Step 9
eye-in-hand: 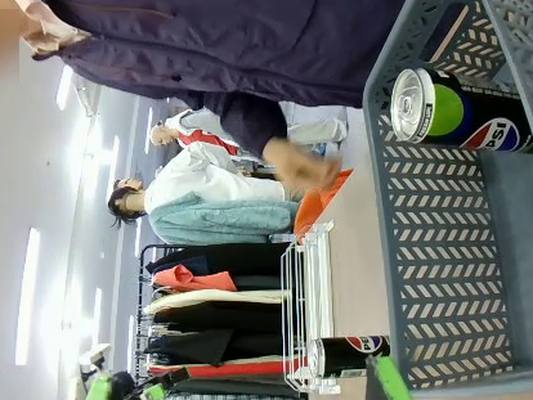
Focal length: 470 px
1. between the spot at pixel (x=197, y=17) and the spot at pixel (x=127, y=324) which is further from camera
Probably the spot at pixel (x=127, y=324).
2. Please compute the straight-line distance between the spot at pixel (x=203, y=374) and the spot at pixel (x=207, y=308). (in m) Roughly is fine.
0.4 meters or so.
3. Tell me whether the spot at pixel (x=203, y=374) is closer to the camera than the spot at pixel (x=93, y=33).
no
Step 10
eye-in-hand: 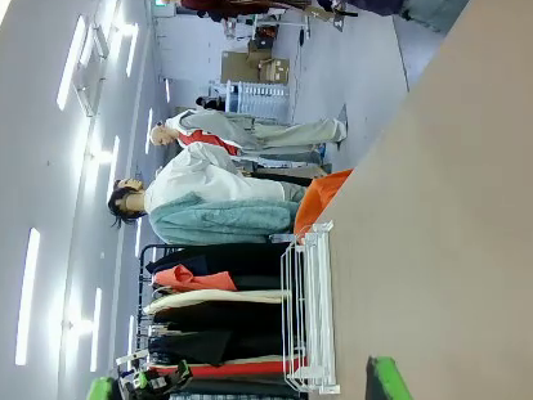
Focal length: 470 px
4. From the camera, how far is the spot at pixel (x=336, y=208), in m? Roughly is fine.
Roughly 1.1 meters.
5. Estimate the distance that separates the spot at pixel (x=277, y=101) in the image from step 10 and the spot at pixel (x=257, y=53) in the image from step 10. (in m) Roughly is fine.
~0.6 meters
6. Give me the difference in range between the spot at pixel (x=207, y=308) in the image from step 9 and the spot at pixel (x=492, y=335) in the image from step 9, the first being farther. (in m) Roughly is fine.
The gap is 1.6 meters.
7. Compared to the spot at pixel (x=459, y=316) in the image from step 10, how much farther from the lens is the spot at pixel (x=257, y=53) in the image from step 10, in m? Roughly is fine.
Just about 4.8 meters.
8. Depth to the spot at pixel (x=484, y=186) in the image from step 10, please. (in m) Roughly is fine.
The spot at pixel (x=484, y=186) in the image from step 10 sits about 0.5 meters away.
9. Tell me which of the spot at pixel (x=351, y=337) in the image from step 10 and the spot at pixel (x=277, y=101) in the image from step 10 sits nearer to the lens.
The spot at pixel (x=351, y=337) in the image from step 10 sits closer.
